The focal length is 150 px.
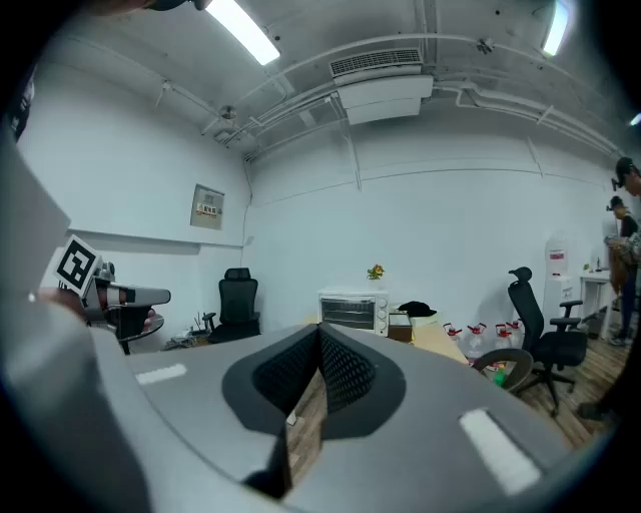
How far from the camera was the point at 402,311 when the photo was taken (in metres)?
0.990

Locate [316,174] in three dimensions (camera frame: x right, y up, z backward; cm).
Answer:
(-4.7, 102.4, -189.4)

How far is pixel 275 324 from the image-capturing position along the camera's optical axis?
2.027 metres

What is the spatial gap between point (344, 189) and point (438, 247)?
4.018ft

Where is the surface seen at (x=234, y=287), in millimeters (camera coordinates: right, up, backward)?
(-1114, -462, -1794)

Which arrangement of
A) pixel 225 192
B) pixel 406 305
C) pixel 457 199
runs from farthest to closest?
1. pixel 225 192
2. pixel 457 199
3. pixel 406 305

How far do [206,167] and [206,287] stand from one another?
162.3 centimetres

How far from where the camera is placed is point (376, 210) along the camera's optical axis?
5.182 feet

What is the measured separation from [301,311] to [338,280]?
645 mm

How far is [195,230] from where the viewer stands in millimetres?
1569

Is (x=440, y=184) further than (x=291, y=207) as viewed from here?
No

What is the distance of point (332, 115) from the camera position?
173.8cm

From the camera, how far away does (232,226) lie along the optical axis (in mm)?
2061

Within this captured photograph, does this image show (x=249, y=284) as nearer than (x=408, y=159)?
No

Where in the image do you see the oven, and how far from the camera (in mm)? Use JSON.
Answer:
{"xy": [354, 311], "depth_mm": 839}

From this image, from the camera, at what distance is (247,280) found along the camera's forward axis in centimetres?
187.0

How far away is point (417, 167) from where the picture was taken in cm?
140.2

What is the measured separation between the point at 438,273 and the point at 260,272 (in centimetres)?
225.7
